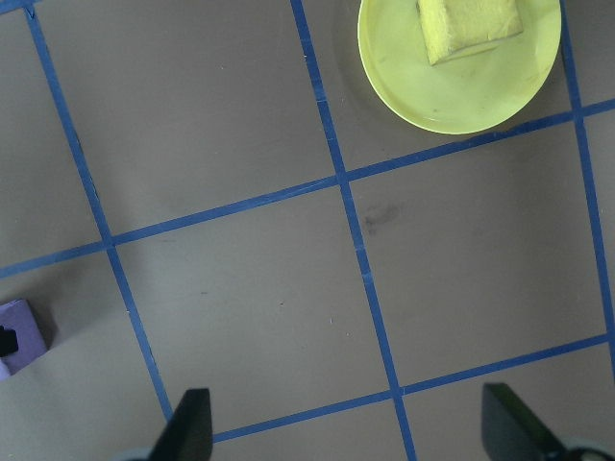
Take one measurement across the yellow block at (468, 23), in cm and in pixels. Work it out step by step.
Physical size: about 8.0 cm
Opposite edges: (423, 33), (518, 14)
Size in the image = sqrt((518 - 423)^2 + (33 - 14)^2) = 97 px
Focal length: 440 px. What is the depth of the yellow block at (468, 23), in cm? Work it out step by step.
Depth = focal length * physical size / size in the image = 440 * 8.0 / 97 = 36.3 cm
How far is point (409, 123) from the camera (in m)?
0.433
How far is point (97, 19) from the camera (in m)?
0.413
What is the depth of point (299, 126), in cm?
43.2
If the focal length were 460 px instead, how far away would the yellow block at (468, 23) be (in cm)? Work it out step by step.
Depth = focal length * physical size / size in the image = 460 * 8.0 / 97 = 37.9 cm
